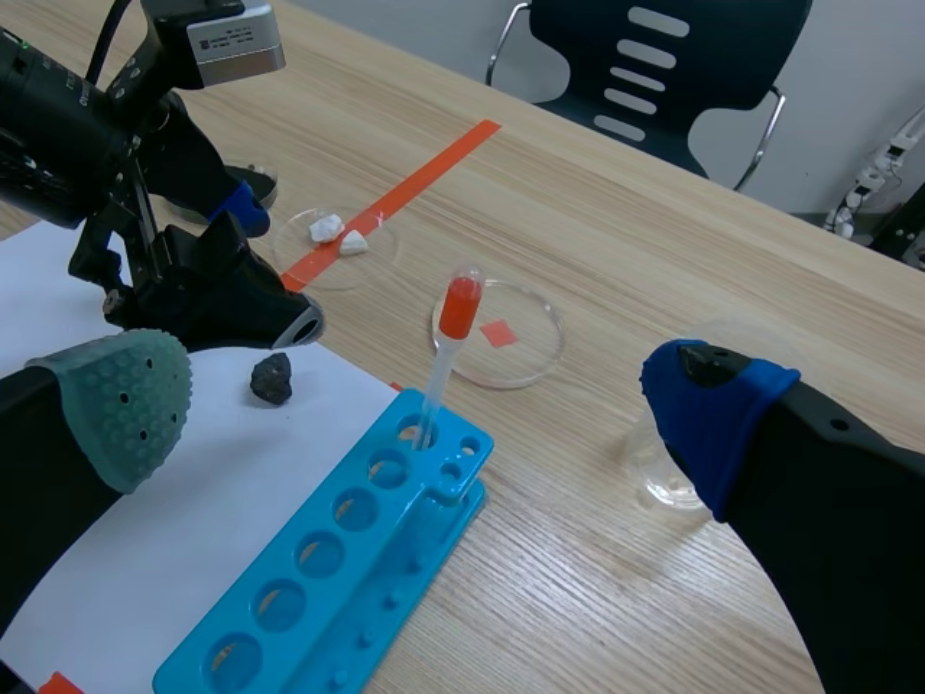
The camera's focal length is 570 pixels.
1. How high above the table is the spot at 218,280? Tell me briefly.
It's 12.2 cm up.
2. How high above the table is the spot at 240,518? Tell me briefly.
Its height is 0.0 cm.
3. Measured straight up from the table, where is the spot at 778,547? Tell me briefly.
Its height is 22.4 cm.
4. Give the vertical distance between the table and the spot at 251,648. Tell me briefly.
It's 6.9 cm up.
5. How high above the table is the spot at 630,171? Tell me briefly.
It's 0.0 cm up.
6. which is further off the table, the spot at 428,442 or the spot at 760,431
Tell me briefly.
The spot at 760,431 is higher.
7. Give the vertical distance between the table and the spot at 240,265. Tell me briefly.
It's 12.5 cm up.
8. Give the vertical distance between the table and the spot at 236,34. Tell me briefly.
Its height is 19.5 cm.
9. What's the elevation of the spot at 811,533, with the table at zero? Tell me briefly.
Its height is 23.2 cm.
